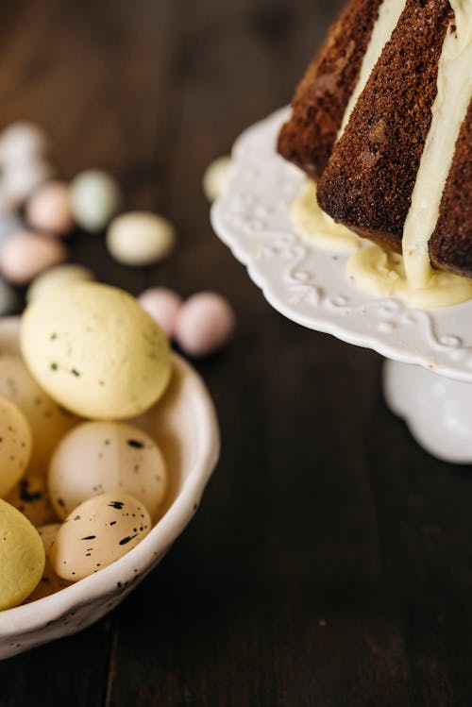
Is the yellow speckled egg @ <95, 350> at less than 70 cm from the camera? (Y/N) Y.
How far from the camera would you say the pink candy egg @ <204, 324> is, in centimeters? 41.7
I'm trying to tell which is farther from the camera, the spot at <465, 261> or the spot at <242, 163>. spot at <242, 163>
